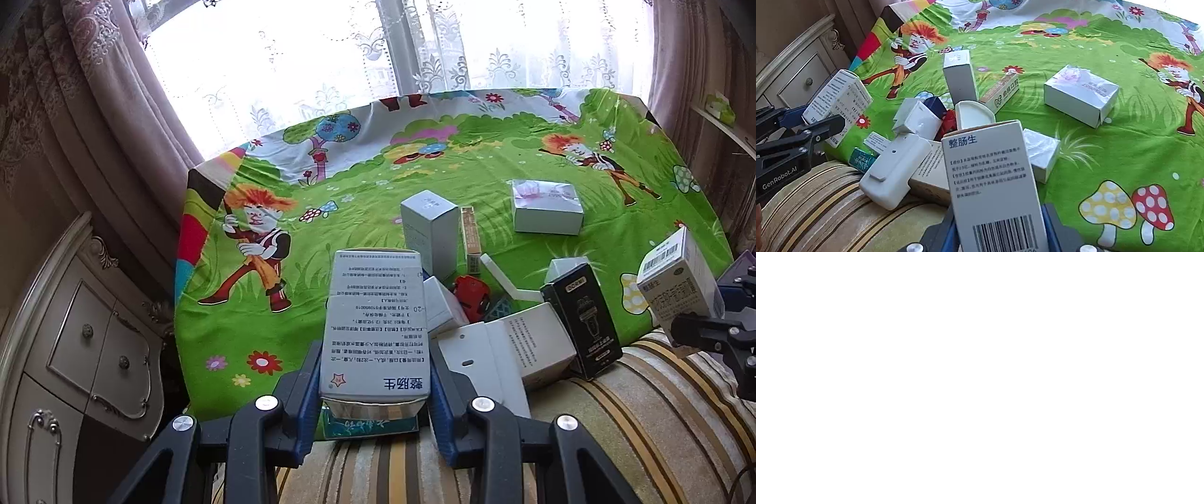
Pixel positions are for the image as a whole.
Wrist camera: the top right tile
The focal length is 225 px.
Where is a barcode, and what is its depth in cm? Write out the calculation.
Pixel: (1005, 237)
Endpoints: (976, 243), (1034, 231)
Apparent size = sqrt((1034 - 976)**2 + (243 - 231)**2) = 59 px
Real size ~ 2.5 cm
Depth = focal length * real size / apparent size = 225 * 2.5 / 59 = 9.5 cm
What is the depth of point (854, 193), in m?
0.220
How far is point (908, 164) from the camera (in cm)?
20.9
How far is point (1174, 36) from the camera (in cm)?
40.3
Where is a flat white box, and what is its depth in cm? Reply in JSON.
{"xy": [893, 170], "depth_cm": 20.0}
